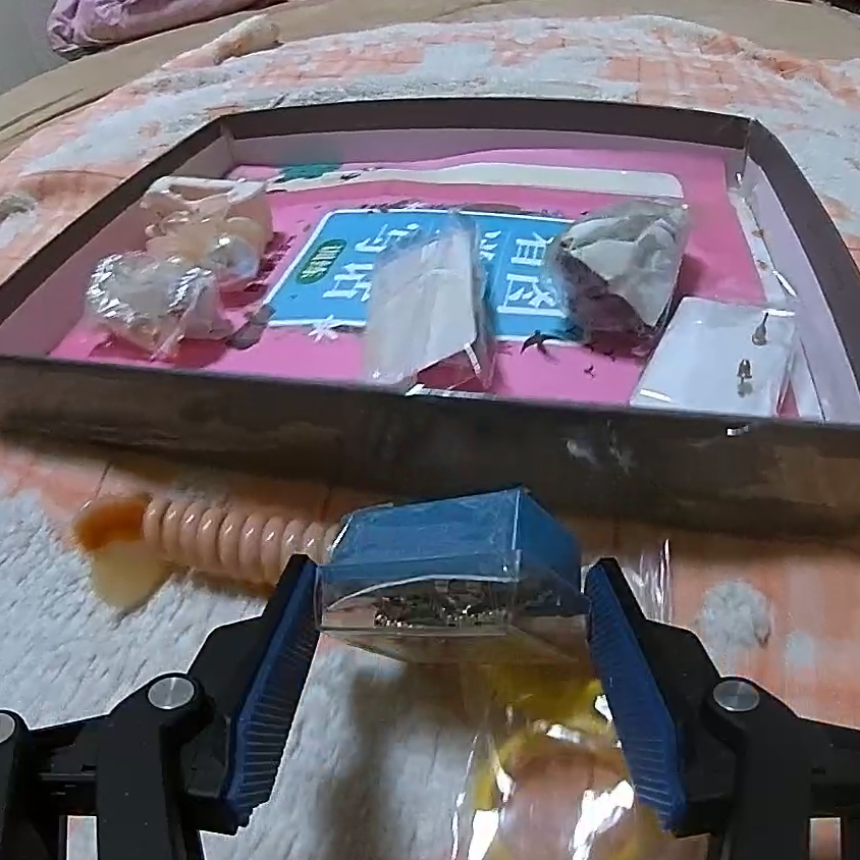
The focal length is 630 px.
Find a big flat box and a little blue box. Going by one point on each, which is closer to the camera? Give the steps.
Big flat box: pixel (439, 452), depth ≈ 14.5 cm
Little blue box: pixel (449, 565), depth ≈ 10.0 cm
Depths: 10.0 < 14.5
Closer: little blue box
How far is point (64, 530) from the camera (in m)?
0.164
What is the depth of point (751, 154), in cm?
26.6
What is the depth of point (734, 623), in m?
0.130
